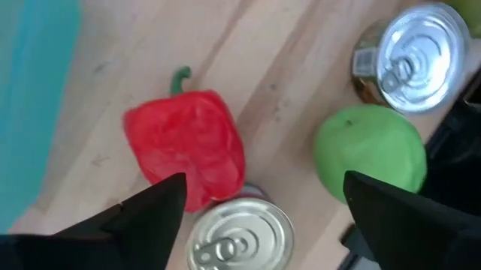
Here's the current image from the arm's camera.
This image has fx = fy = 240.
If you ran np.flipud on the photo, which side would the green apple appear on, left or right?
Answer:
right
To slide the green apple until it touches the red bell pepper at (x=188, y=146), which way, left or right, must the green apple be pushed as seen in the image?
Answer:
left
